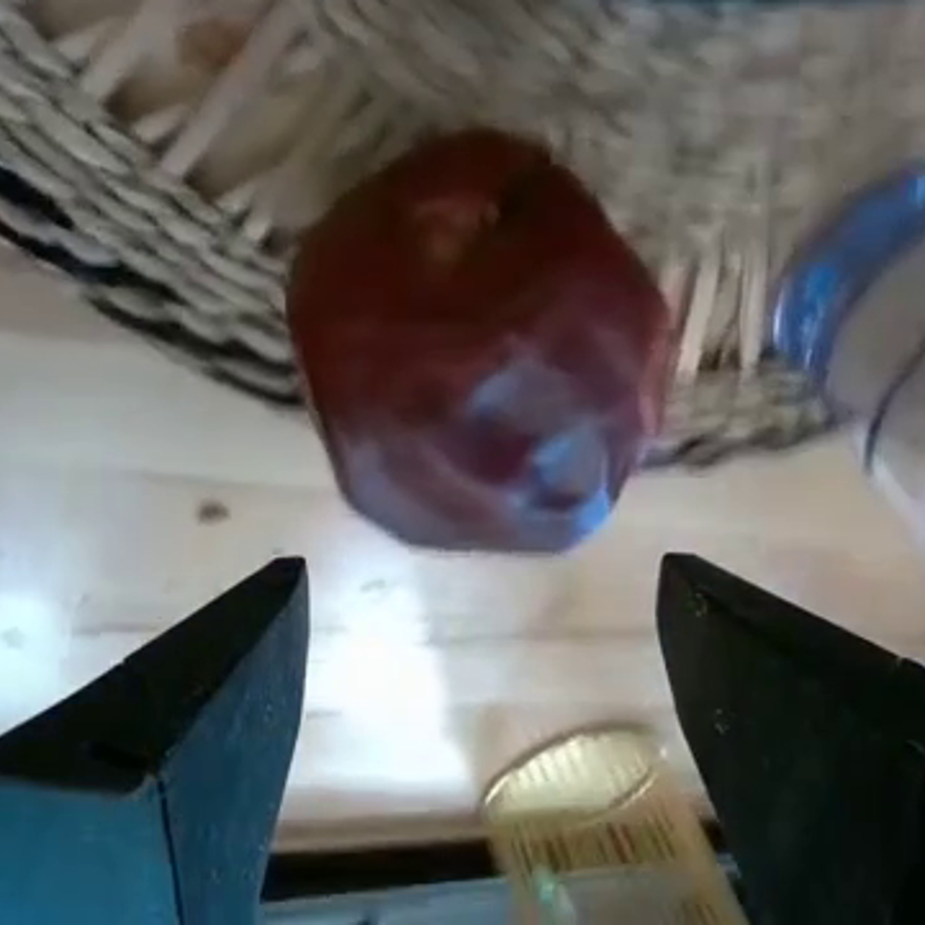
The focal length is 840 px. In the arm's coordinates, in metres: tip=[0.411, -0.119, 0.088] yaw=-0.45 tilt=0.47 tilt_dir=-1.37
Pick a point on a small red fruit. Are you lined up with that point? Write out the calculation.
Small red fruit: pixel (481, 345)
Spot straight below the gripper: (449, 486)
Error right in the image: about 0.006 m
Error up in the image: about 0.020 m
Image right, in the arm's axes = (cos(yaw), sin(yaw)) = (cos(-0.45), sin(-0.45)) = (0.900, -0.435)
Image up, in the arm's axes = (-sin(yaw), cos(yaw)) = (0.435, 0.900)
Move = error right * image right + error up * image up = 0.006 * (0.900, -0.435) + 0.020 * (0.435, 0.900) = (0.014, 0.015) m
New position = tip + move = (0.411, -0.119) + (0.014, 0.015) = (0.425, -0.104) m
Distance to move = sqrt(0.014^2 + 0.015^2) = 0.021 m
Lined up (within 0.02 m)? 0.021 >= 0.02, so no
